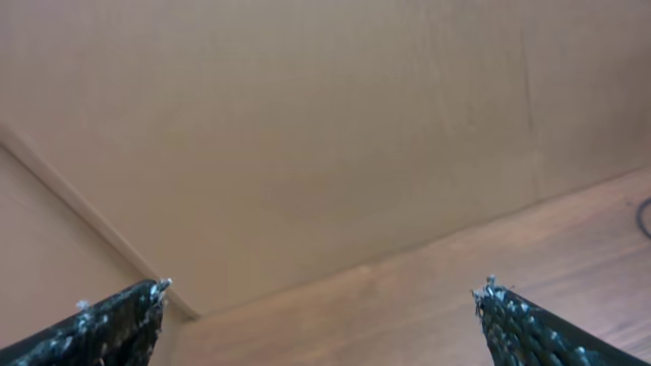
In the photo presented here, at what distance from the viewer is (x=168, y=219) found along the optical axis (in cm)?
65.6

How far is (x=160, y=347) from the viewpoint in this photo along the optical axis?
76.3cm

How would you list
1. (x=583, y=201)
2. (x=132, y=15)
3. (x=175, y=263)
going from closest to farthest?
(x=132, y=15)
(x=583, y=201)
(x=175, y=263)

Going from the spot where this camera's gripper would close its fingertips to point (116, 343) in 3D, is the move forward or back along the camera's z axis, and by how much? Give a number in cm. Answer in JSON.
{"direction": "back", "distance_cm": 1.9}

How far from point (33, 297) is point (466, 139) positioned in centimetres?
78.9

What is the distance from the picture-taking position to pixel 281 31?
0.472m

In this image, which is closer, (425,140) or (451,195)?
(425,140)

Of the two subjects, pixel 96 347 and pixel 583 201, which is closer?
pixel 96 347

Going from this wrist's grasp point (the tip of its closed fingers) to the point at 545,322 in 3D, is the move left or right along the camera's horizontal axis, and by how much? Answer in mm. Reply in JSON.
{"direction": "right", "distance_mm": 48}

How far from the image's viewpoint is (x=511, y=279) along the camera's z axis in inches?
22.31

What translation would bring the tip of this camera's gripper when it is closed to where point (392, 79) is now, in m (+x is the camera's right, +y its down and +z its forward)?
(0.104, -0.196, 0.422)

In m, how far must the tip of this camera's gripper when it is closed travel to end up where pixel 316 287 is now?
0.665

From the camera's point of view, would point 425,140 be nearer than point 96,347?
No

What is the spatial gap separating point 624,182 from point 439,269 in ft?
1.253

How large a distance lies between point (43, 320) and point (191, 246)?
26.1 centimetres

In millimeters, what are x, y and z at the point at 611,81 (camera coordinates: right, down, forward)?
(465, -166, 533)

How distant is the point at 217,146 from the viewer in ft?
1.875

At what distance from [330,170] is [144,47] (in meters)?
0.346

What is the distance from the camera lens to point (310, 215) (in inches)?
26.00

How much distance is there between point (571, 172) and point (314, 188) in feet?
1.617

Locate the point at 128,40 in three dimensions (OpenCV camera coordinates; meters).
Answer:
(-0.285, -0.207, 0.472)

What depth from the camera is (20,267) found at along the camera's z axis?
0.549 meters

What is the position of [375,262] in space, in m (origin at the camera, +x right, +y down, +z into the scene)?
(0.107, 0.172, 0.716)

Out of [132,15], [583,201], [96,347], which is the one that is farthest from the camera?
[583,201]

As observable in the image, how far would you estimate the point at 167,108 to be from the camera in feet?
1.737

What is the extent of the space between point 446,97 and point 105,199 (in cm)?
64.6

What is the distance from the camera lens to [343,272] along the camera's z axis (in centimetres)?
73.2
